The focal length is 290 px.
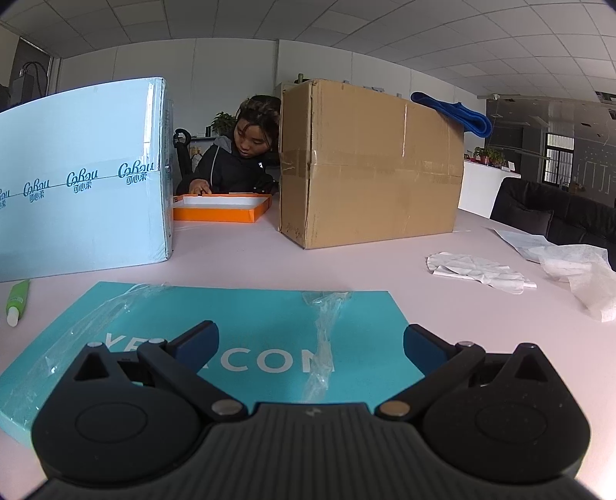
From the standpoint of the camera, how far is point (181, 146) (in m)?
2.162

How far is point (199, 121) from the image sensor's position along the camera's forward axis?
10.299 ft

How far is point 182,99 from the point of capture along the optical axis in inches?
116.63

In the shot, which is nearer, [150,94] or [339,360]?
[339,360]

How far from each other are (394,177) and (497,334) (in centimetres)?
32.0

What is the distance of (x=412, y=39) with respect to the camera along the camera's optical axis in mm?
2643

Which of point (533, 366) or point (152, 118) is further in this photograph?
point (152, 118)

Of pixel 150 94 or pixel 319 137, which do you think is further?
pixel 319 137

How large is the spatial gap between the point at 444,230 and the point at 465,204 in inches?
115.92

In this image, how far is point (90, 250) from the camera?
31.4 cm

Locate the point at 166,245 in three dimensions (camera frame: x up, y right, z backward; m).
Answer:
(0.014, -0.203, -0.366)

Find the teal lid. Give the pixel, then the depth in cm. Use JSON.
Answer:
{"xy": [246, 327], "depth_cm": 19.5}

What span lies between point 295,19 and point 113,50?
7.885 feet

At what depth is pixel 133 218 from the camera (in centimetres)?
33.0

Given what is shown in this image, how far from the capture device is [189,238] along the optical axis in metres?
0.474

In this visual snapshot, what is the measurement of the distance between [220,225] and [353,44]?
12.758 feet

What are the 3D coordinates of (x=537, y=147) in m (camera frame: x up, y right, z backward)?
(2.360, 4.930, -4.454)

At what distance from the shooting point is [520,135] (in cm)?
462.3
